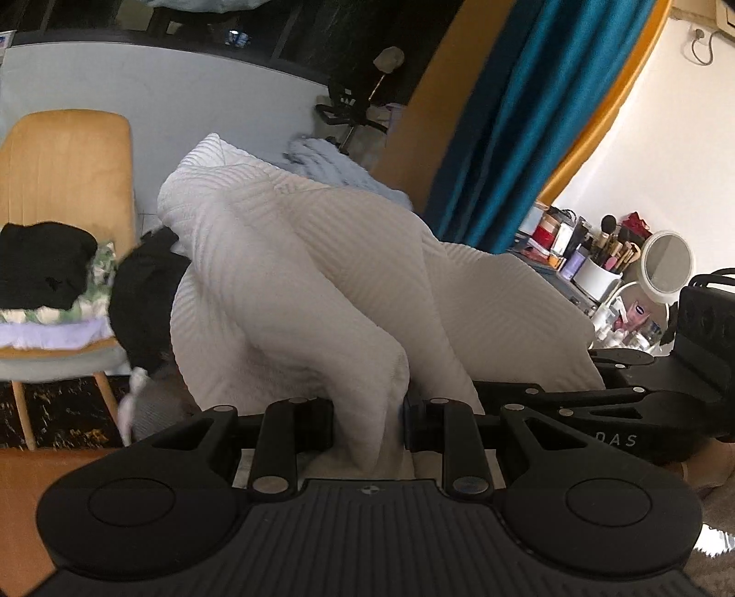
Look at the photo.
### Which of these two is further from the camera: the spot at pixel (318,342), the spot at pixel (293,491)? Tell me briefly.
The spot at pixel (318,342) is further away.

### What's the distance to the spot at pixel (636,197) from the camera position? Round it. Tell me briefly.
Close to 85 cm.

### How much farther off is the spot at pixel (310,54) than the spot at pixel (492,576)? Round it. Tell me briefly.
The spot at pixel (310,54) is 142 cm farther back.

### Could you figure out which of the spot at pixel (221,254) and the spot at pixel (566,222) is farther away? Tell me briefly.
That would be the spot at pixel (566,222).

### how far is the spot at pixel (221,254) from the spot at pixel (492,576) in real life
Round it. Tell me briefly.
Approximately 12 cm.

